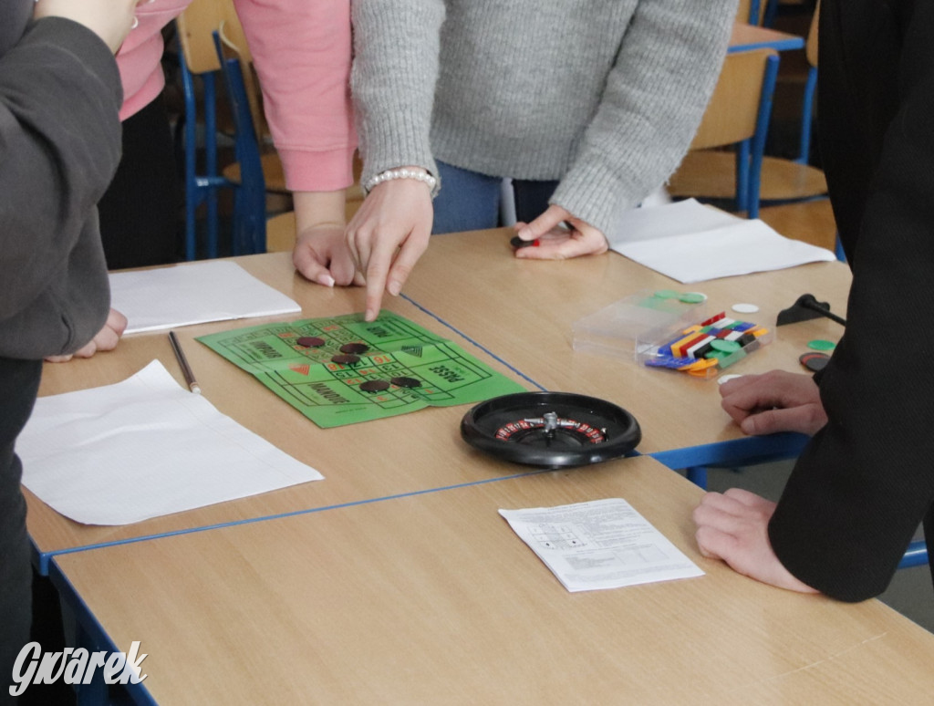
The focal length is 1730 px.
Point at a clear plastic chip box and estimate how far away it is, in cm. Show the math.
Location: (657, 330)
Endpoints: (575, 325), (771, 338)
Apparent size = sqrt((771 - 575)^2 + (338 - 325)^2) = 196 px
Physical size ≈ 16.9 cm
Depth = focal length * physical size / apparent size = 1730 * 16.9 / 196 = 149.2 cm
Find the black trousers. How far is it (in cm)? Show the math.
Location: (143, 196)
Endpoints: (138, 265), (152, 101)
Apparent size = sqrt((152 - 138)^2 + (265 - 101)^2) = 165 px
Physical size ≈ 16.7 cm
Depth = focal length * physical size / apparent size = 1730 * 16.7 / 165 = 175.1 cm
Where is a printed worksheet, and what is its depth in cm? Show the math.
Location: (598, 545)
Endpoints: (500, 513), (701, 571)
Apparent size = sqrt((701 - 500)^2 + (571 - 513)^2) = 209 px
Physical size ≈ 14.0 cm
Depth = focal length * physical size / apparent size = 1730 * 14.0 / 209 = 115.9 cm
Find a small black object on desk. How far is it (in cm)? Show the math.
Location: (807, 311)
Endpoints: (778, 313), (845, 318)
Apparent size = sqrt((845 - 778)^2 + (318 - 313)^2) = 67 px
Physical size ≈ 5.9 cm
Depth = focal length * physical size / apparent size = 1730 * 5.9 / 67 = 152.3 cm
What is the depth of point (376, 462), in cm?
125.1
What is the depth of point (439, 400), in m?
1.346
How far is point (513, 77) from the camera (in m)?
1.742
